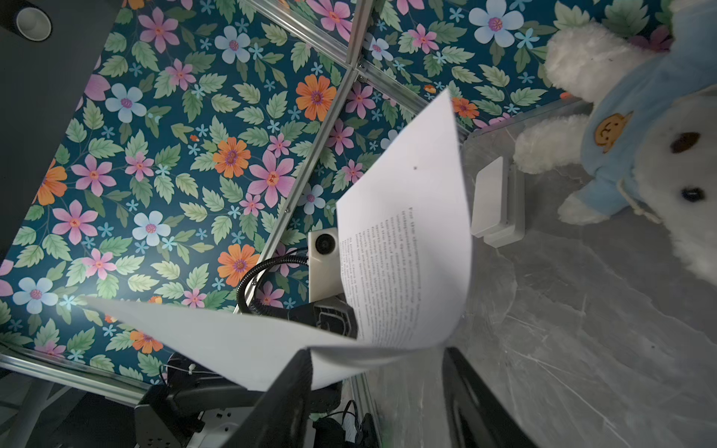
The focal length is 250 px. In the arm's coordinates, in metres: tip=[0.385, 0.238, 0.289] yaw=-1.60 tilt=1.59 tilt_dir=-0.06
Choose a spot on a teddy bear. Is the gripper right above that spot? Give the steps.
Teddy bear: at (643, 143)
Where the gripper would land: below the image
Offset right in the image: about 0.161 m
Offset up in the image: about 0.151 m
Image right, in the arm's axes = (cos(yaw), sin(yaw)) = (cos(-1.60), sin(-1.60)) = (-0.029, -1.000)
Image up, in the arm's axes = (-sin(yaw), cos(yaw)) = (1.000, -0.029)
Move = offset right * image right + offset up * image up = 0.161 * (-0.029, -1.000) + 0.151 * (1.000, -0.029) = (0.146, -0.165) m
Target = tip + move = (0.385, 0.238) + (0.146, -0.165) = (0.531, 0.073) m
Distance to move = sqrt(0.146^2 + (-0.165)^2) = 0.220 m
Lined up (within 0.02 m)? 0.220 >= 0.02, so no
